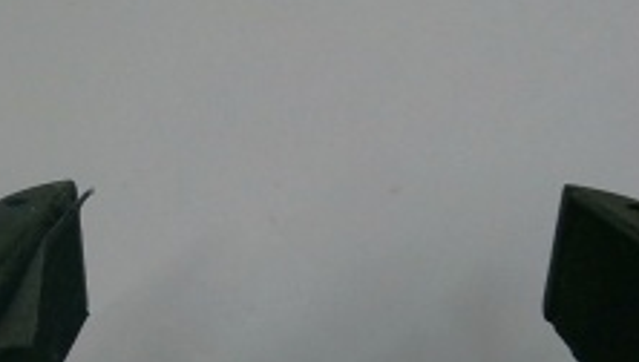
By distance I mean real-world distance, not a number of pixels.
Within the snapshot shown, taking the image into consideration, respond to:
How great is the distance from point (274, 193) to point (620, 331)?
98mm

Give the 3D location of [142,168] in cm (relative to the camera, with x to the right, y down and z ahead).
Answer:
(-5.2, -0.4, 17.8)

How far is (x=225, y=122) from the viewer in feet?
0.614

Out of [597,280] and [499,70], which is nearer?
[597,280]

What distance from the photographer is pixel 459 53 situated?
19.8cm

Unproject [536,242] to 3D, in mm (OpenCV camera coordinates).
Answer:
(51, 15, 155)

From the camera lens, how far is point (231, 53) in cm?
20.7

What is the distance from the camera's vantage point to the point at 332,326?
144mm

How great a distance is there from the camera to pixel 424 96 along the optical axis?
0.616 ft

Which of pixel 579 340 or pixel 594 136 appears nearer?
pixel 579 340

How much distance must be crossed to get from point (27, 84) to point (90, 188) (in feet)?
0.190

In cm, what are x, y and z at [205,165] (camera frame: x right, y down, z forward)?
(-3.3, -0.4, 17.7)

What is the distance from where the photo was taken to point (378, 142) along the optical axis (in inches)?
7.00

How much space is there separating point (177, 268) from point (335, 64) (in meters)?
0.083

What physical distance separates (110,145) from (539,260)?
123 mm

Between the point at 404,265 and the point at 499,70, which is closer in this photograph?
the point at 404,265

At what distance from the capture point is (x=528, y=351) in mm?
138

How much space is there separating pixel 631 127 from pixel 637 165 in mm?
13

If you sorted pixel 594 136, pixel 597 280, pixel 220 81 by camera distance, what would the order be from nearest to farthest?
pixel 597 280 < pixel 594 136 < pixel 220 81

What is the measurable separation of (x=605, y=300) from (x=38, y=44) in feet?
0.664

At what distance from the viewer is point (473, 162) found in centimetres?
17.1

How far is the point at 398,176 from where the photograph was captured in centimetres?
17.0

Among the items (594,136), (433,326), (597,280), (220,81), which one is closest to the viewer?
(597,280)
